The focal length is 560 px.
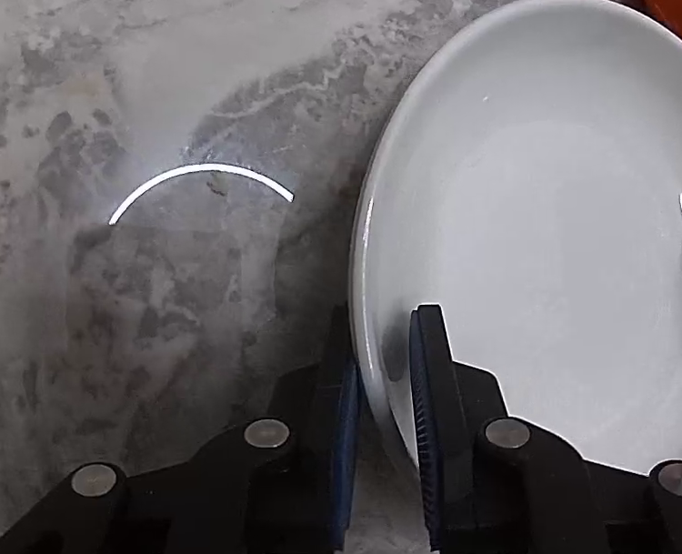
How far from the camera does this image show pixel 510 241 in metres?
0.142

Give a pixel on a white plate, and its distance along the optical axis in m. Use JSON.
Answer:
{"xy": [567, 218], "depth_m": 0.147}

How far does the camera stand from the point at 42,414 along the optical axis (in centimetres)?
11.4

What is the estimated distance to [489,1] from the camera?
152 millimetres

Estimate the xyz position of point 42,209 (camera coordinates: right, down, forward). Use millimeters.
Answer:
(-68, -13, 114)

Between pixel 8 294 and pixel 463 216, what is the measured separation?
0.111 metres

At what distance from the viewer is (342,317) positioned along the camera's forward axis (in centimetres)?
11.5

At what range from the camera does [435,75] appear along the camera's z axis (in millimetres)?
111

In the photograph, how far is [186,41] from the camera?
12.4 cm

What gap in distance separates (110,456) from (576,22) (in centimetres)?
15.7

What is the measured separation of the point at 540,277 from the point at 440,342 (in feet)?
0.177

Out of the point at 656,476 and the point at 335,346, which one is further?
the point at 335,346

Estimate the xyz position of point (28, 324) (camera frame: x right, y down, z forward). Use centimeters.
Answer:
(-7.1, 1.3, 11.3)

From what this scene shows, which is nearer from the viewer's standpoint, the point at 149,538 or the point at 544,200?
the point at 149,538

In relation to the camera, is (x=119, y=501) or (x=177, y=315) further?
(x=177, y=315)

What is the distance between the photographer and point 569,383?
149 millimetres

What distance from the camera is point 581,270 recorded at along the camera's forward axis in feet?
0.491

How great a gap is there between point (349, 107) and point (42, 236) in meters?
0.082
